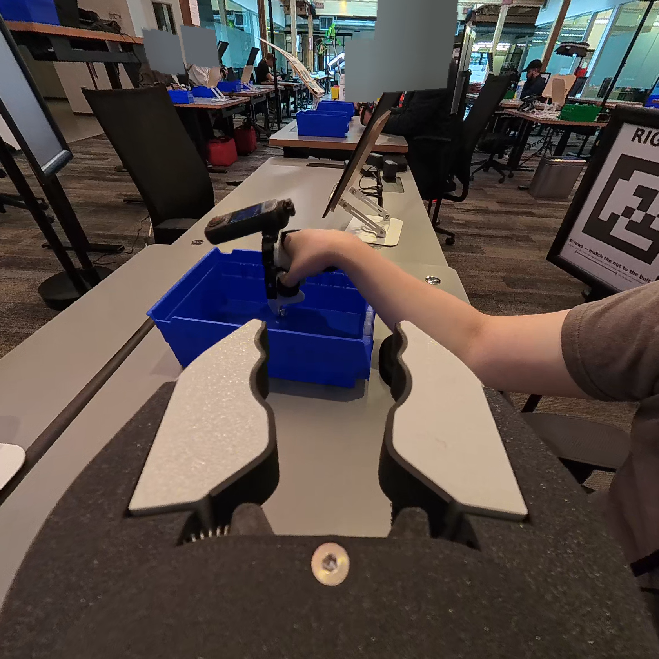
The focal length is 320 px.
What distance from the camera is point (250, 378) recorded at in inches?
3.66

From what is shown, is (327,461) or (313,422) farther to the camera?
(313,422)

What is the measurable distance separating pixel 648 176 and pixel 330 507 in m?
0.76

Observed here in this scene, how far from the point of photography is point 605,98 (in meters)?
4.46

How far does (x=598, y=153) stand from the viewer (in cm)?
62.6

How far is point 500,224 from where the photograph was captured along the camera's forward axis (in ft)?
9.92

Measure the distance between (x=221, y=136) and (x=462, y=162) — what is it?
3832mm

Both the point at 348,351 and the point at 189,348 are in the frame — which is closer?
the point at 348,351

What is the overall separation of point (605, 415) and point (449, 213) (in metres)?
2.41

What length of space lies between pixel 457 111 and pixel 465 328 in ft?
5.98

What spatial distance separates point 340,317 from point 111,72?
3133 mm

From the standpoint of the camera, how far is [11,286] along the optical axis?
1.93 meters

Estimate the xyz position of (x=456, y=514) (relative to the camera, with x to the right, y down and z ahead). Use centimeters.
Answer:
(2.5, 3.6, 6.0)

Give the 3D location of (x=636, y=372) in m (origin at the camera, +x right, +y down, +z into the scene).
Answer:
(0.290, 0.042, 0.293)

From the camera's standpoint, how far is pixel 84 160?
435.5 cm

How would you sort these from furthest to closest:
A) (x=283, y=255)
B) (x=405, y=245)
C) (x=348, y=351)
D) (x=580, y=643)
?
(x=405, y=245), (x=283, y=255), (x=348, y=351), (x=580, y=643)

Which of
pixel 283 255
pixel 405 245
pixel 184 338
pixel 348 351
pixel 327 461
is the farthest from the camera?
pixel 405 245

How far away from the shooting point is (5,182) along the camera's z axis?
3.50 meters

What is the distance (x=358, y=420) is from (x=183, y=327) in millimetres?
258

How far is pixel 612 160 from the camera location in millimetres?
605

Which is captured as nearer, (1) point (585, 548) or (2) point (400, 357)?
(1) point (585, 548)

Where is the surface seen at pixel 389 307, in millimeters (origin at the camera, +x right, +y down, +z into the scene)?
(79, -27, 418)

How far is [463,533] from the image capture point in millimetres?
59
